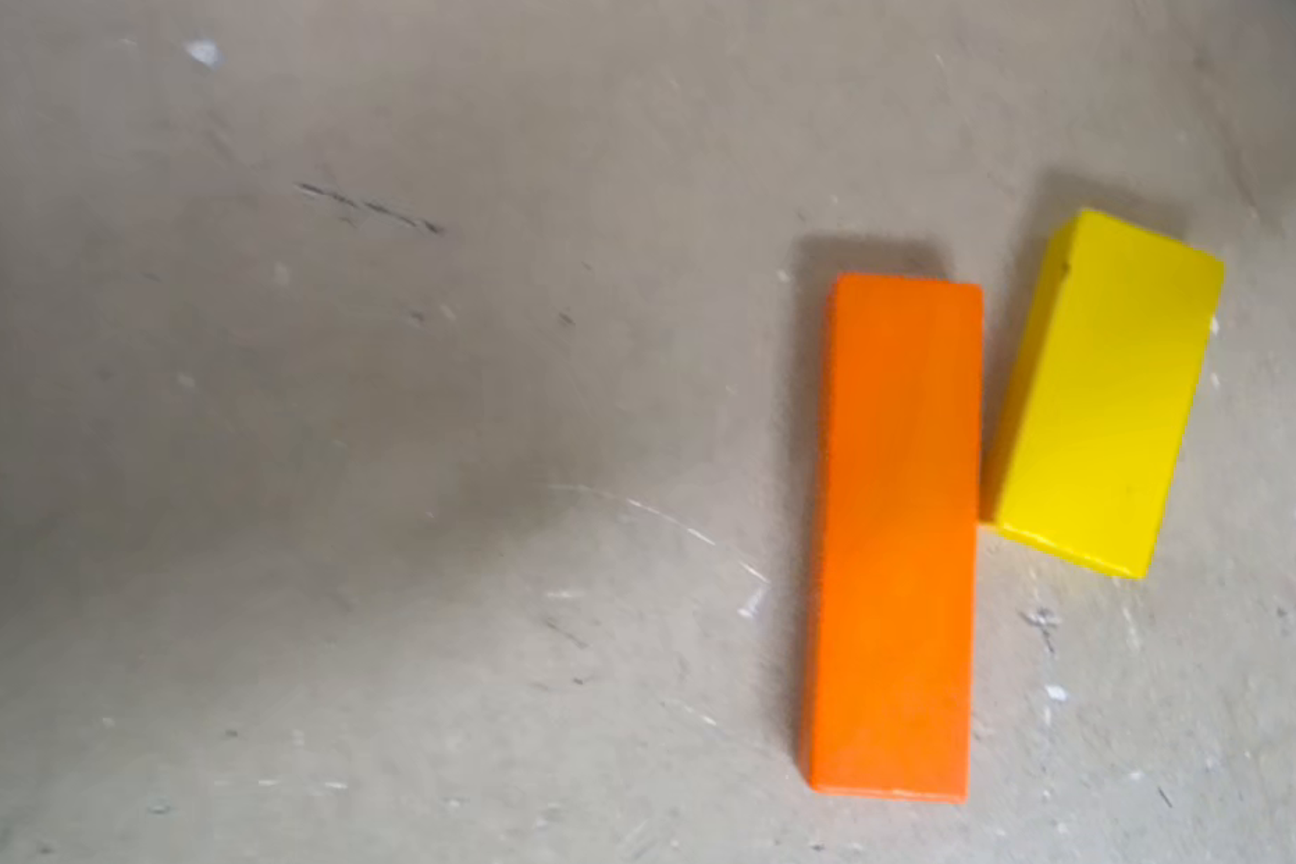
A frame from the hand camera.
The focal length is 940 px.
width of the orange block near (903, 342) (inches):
1.1
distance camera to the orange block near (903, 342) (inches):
6.9
